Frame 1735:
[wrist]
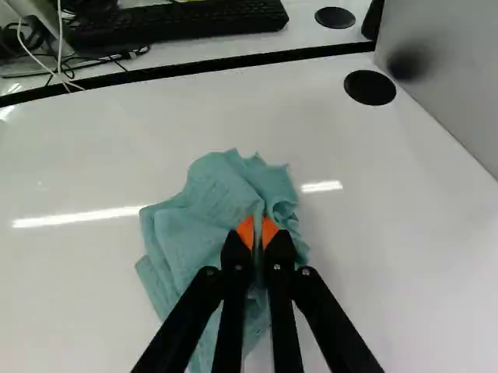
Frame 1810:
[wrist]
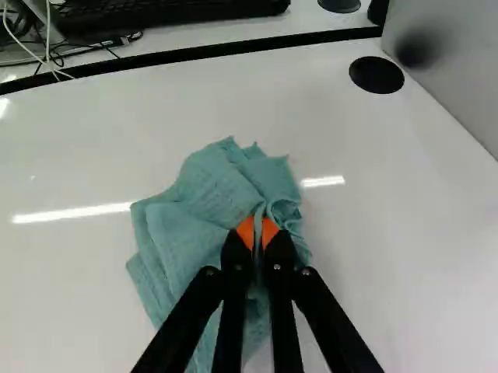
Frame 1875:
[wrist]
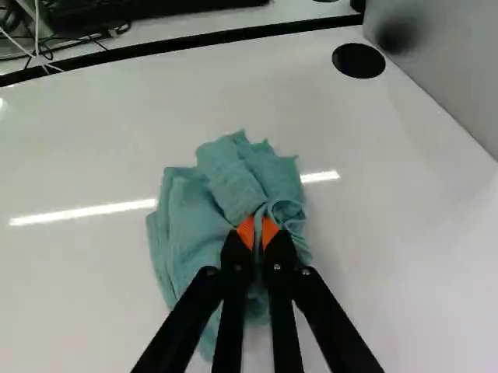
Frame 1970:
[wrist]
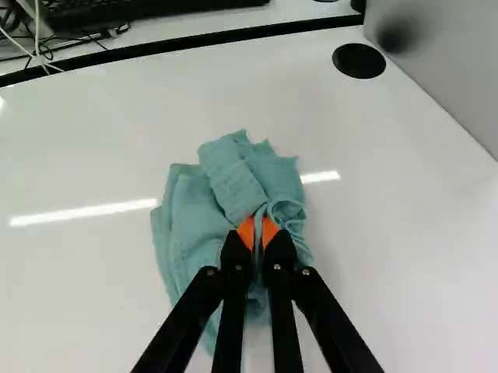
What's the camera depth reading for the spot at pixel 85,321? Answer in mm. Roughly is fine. 184mm
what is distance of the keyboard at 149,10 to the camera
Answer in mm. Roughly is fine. 347mm
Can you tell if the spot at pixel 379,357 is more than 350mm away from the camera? nope
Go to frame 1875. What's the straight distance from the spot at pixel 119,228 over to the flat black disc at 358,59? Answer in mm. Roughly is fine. 445mm
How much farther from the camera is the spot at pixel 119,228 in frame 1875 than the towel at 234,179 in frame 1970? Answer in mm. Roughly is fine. 33mm
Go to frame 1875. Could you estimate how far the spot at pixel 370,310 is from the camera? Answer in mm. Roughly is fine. 183mm
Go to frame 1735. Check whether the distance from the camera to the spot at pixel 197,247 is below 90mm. nope
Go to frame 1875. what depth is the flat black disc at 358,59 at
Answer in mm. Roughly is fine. 315mm
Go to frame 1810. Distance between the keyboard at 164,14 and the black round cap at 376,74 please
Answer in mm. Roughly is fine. 399mm
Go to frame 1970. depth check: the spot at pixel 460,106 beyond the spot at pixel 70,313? yep
